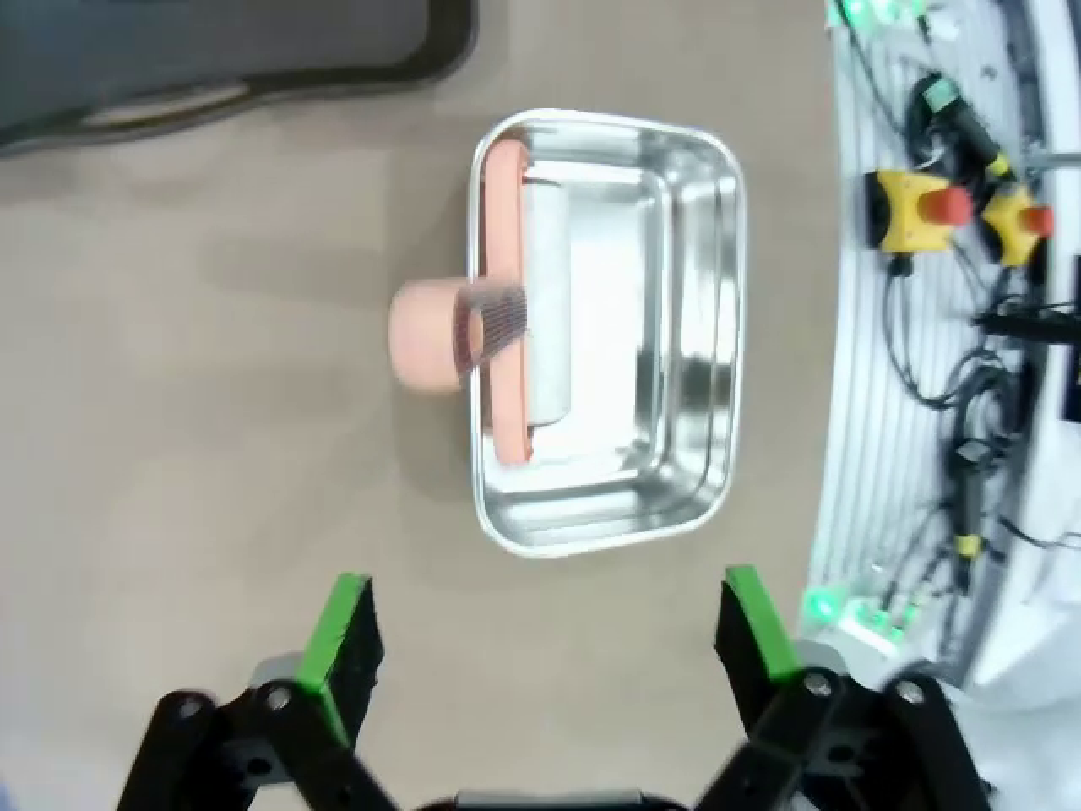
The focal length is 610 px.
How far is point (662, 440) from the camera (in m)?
0.330
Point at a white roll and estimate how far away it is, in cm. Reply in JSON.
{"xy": [546, 198], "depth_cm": 24.0}
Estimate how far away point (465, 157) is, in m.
0.273
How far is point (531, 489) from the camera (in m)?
0.312
